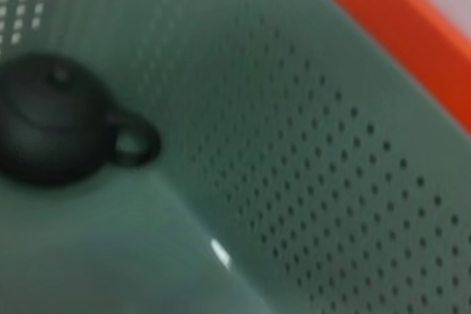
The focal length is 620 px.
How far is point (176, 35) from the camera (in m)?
0.336
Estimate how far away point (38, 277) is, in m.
0.321
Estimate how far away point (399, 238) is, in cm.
28.5
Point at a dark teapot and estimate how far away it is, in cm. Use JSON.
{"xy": [43, 121], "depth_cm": 32.5}
